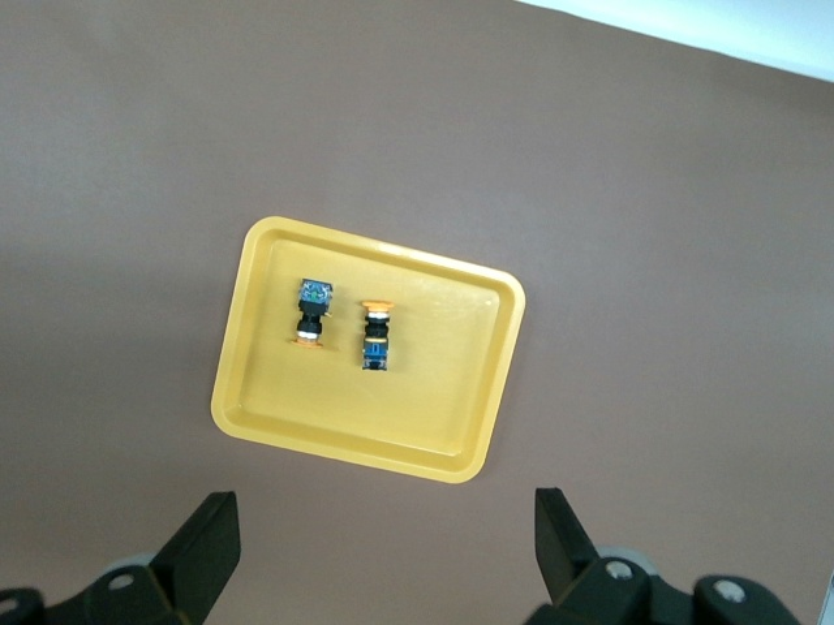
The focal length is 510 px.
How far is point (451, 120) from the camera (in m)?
0.598
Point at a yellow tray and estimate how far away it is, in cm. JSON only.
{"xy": [261, 391], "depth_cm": 61.6}
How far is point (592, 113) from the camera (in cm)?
60.5
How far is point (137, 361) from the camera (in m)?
0.605
